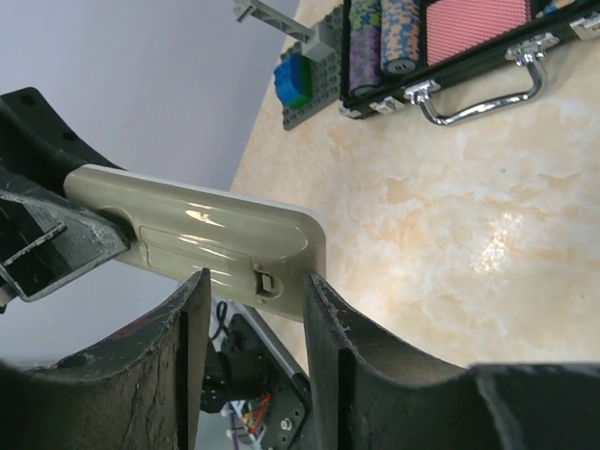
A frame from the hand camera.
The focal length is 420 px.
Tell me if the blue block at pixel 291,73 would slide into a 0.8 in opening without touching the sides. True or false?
false

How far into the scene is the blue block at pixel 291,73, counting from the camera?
Maybe 544 mm.

